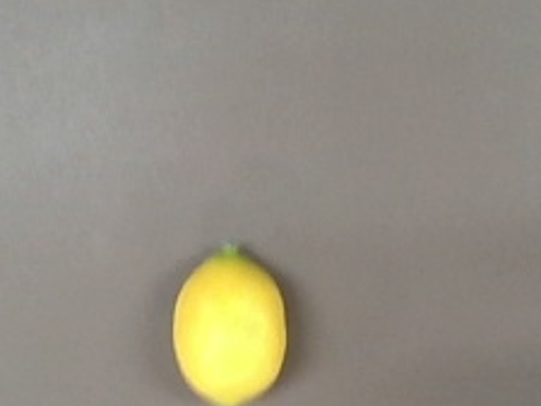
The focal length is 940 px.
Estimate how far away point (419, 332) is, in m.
0.573
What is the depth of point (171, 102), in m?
0.557
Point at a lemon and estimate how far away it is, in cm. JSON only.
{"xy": [227, 323], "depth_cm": 51.9}
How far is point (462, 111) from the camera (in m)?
0.556
